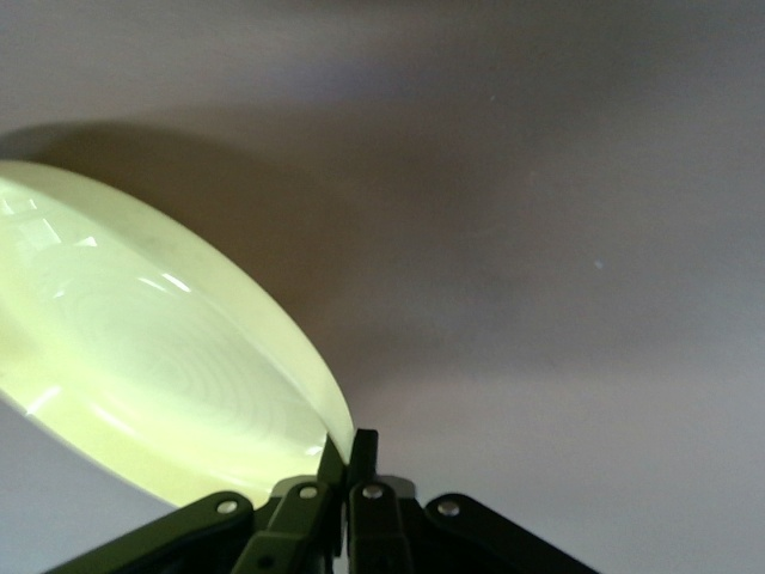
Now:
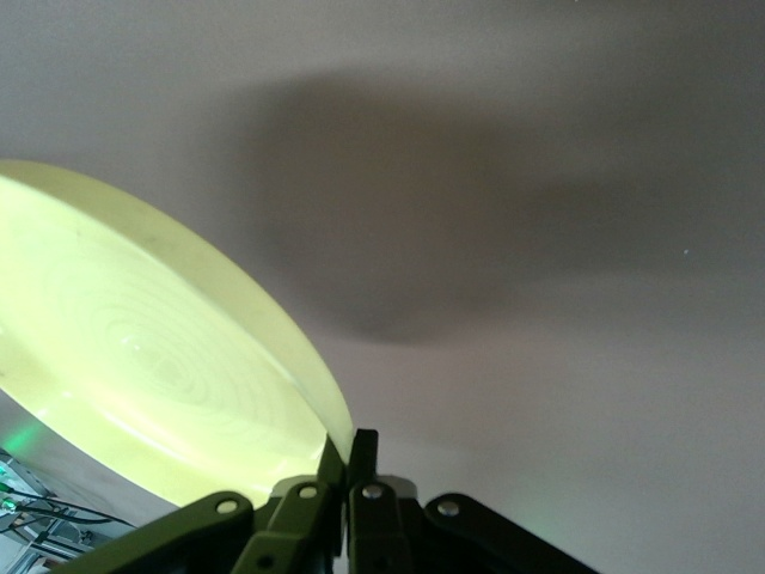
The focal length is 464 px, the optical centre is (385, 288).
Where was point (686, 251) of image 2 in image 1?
[600, 267]
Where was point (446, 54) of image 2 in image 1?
out of view
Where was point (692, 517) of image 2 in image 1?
[599, 541]
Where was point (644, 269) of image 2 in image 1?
[544, 294]
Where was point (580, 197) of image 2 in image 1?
[446, 197]
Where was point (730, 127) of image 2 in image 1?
[669, 76]
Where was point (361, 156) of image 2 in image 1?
[69, 142]
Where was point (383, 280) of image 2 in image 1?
hidden
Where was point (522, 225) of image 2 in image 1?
[364, 243]
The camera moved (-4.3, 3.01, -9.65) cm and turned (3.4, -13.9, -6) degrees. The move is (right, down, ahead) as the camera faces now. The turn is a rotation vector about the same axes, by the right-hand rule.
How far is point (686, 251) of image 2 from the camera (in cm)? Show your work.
In image 1: (600, 267)
Lens distortion: small
Corrected for the turn = (600, 267) rotated by (-3.4, 13.9, 6) degrees = (757, 326)
Shift in y = 326 - 251 = 75 px
Pixels from centre = 326 - 288 = 38 px
Depth = (focal length * move down - pixels from centre * move ahead) / shift = (464 * 3.01 - 38 * (-9.65)) / 75 = (1396.64 - (-366.7)) / 75 = 1763.34 / 75 = 23.5 cm
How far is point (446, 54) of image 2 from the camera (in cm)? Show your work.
In image 1: out of view, so can't triangulate
Depth by eye: about 21.5 cm
